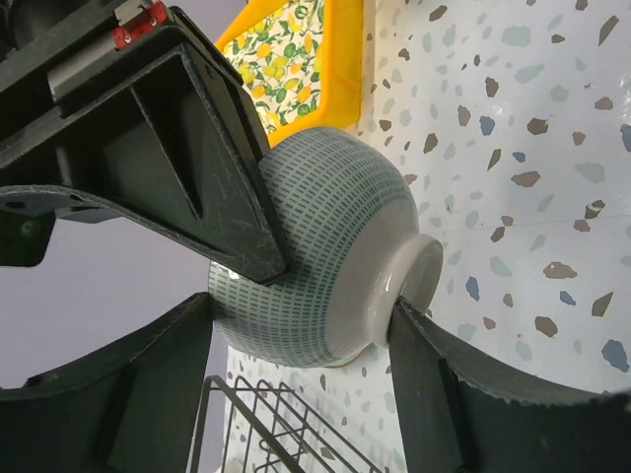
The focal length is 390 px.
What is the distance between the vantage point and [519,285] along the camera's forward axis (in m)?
0.284

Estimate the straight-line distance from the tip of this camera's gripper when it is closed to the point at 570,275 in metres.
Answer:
0.206

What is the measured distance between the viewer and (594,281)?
246 millimetres

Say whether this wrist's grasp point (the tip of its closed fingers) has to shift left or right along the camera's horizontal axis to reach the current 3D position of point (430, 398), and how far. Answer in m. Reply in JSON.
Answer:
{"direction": "right", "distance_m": 0.033}

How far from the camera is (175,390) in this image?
10.1 cm

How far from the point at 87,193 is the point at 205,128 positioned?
46 millimetres

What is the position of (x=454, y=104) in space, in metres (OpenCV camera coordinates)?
(0.119, -0.121, 0.344)

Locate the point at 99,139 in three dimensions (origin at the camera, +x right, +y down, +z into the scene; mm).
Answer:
(-79, -36, 135)

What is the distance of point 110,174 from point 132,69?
0.039 metres

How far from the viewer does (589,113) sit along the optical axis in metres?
0.257

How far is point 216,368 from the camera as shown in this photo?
2.235ft

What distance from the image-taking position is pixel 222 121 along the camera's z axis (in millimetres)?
120

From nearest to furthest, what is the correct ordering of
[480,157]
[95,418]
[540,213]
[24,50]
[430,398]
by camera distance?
[95,418], [430,398], [24,50], [540,213], [480,157]

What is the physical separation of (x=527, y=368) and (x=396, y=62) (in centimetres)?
31.8

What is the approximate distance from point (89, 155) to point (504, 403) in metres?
0.149

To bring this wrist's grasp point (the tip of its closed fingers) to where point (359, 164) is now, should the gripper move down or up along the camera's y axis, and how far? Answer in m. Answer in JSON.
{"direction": "up", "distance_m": 0.051}

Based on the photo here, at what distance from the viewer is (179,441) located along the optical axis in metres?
0.105

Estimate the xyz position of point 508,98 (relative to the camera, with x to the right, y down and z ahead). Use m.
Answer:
(0.148, -0.113, 0.303)

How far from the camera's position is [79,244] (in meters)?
0.577

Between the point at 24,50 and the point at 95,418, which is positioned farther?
the point at 24,50

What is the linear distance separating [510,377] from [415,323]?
3.9 centimetres

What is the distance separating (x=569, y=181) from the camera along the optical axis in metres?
0.262

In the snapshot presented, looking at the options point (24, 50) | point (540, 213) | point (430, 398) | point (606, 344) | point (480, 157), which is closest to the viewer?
point (430, 398)

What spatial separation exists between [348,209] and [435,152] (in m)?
0.256

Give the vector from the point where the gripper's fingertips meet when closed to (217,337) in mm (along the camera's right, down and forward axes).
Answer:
(-179, 151, 541)

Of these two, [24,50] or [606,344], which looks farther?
[606,344]

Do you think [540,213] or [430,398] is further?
[540,213]
